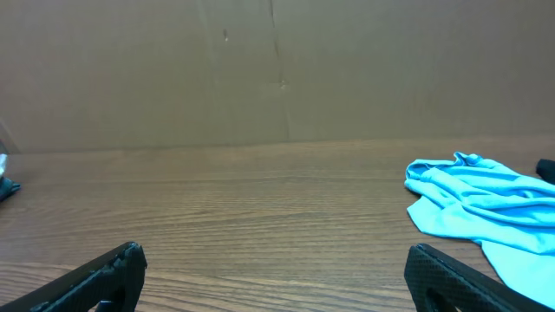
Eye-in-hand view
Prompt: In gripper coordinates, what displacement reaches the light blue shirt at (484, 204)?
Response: Right by 26.1 centimeters / down by 13.0 centimeters / forward by 22.2 centimeters

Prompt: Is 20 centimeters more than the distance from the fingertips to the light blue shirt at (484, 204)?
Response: No

